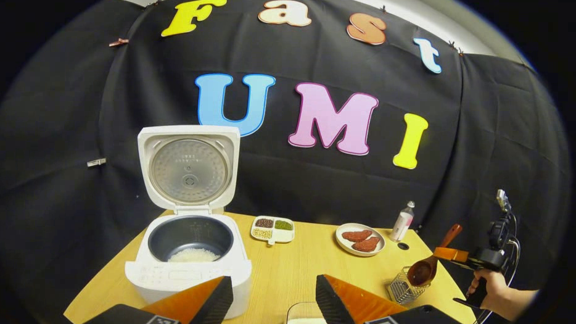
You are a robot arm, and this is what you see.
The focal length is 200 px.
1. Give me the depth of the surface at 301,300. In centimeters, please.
36.4 centimeters.
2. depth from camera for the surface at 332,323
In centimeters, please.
7.9 centimeters.
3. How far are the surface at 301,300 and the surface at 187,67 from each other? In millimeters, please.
1020 millimeters.
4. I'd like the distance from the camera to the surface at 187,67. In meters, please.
0.680 meters.
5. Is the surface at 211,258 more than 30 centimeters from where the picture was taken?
Yep.
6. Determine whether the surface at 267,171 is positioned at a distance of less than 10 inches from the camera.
Nope.
